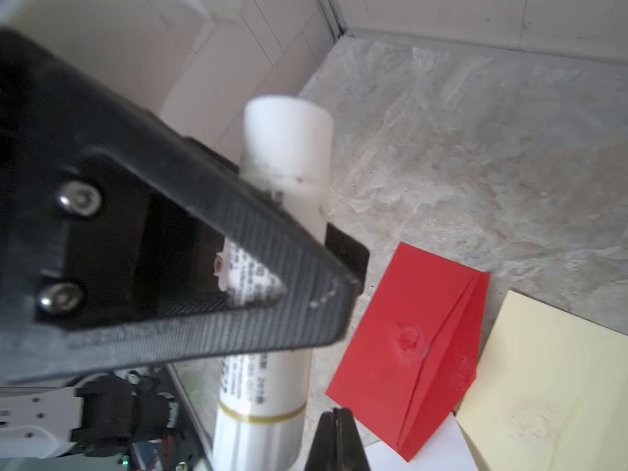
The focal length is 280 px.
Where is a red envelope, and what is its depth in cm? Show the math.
Position in the image: (404, 377)
Endpoints: (360, 324), (473, 380)
Size in pixels = sqrt((473 - 360)^2 + (380 - 324)^2) = 126 px
Physical size: about 14.8 cm
Depth = focal length * physical size / size in pixels = 280 * 14.8 / 126 = 32.9 cm
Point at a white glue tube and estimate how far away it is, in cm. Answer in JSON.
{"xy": [286, 125], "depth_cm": 7.1}
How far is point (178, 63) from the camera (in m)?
0.11
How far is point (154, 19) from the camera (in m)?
0.09
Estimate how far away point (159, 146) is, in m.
0.06
